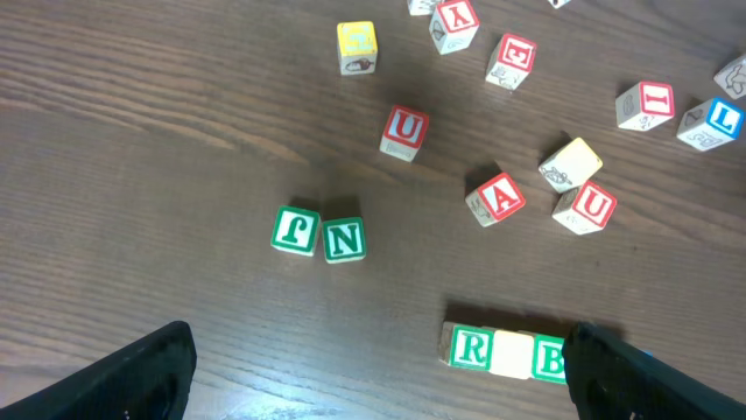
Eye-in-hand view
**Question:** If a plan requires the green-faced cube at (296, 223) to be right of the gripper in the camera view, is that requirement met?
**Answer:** no

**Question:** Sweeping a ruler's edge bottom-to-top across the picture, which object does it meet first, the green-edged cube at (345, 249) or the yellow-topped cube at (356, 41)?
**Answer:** the green-edged cube

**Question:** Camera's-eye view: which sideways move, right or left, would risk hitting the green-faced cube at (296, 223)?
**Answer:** left

